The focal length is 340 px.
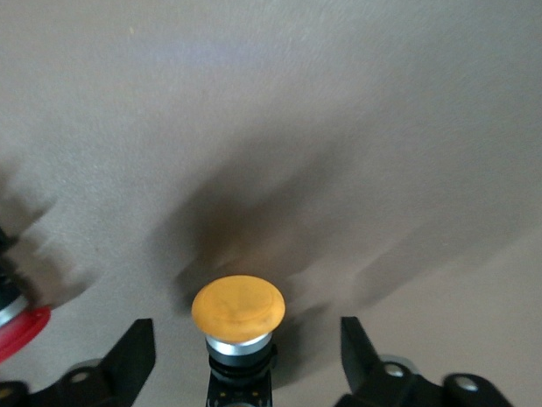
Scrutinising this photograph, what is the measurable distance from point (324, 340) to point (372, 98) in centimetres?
12.3

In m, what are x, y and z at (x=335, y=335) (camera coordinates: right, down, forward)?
(0.034, 0.070, 0.178)

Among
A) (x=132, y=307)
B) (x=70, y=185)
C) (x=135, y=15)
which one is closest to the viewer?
(x=135, y=15)

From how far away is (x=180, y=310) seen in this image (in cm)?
17.0

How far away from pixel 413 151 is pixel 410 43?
0.043 meters

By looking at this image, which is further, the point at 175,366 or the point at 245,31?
the point at 175,366

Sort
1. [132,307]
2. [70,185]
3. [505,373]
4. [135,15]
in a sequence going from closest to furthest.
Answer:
1. [135,15]
2. [70,185]
3. [132,307]
4. [505,373]

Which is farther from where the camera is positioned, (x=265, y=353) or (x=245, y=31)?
(x=265, y=353)

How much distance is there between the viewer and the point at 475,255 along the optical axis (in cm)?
16.2

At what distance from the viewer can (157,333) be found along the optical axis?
174 millimetres

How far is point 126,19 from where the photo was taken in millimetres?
121

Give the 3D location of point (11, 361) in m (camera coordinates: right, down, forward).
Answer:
(-0.138, 0.084, 0.179)

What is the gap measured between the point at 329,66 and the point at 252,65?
0.030 metres

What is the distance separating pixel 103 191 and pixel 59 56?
0.177 ft

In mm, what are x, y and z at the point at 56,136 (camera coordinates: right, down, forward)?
(-87, -27, 136)

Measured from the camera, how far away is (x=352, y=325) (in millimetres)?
140

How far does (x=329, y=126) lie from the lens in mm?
138

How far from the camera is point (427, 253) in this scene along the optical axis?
0.161 metres

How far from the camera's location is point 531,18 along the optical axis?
4.95 inches

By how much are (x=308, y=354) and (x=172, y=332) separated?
0.073 meters

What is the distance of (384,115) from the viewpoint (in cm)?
13.7

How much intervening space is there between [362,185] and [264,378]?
9.7 cm
